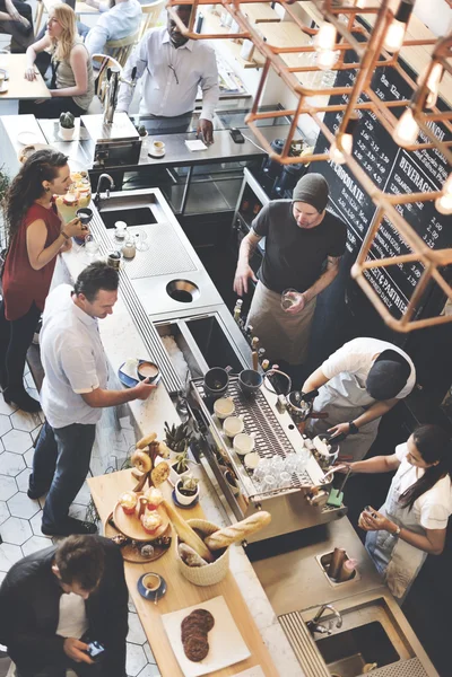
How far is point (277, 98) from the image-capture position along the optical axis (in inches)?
257

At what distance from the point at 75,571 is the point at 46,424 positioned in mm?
1538

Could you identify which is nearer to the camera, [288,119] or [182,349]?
[182,349]

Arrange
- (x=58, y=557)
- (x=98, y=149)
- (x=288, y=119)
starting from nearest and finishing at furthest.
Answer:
(x=58, y=557) → (x=98, y=149) → (x=288, y=119)

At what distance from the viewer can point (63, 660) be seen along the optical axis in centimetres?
300

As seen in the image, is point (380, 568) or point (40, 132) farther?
point (40, 132)

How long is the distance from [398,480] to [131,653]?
1.68 m

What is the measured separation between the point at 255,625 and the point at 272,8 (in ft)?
16.9

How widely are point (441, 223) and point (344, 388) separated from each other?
1.11 m

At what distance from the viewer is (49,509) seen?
13.5 feet

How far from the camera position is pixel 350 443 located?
4340 millimetres

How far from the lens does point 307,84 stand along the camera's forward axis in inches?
218

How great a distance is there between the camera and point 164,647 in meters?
2.87

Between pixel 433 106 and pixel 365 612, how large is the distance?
7.39 feet

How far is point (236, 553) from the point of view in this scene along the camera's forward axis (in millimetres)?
3285

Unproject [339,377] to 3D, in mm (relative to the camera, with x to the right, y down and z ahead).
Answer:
(653, 224, 4211)

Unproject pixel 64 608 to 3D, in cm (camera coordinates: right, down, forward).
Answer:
(-62, 105, 284)

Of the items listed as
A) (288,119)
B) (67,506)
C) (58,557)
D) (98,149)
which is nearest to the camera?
(58,557)

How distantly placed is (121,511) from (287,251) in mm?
2097

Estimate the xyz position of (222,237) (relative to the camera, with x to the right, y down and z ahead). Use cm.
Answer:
(-3, -87, 632)

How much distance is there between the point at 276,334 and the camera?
16.4 ft

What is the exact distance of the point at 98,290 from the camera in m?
3.33

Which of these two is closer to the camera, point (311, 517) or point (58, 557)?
point (58, 557)
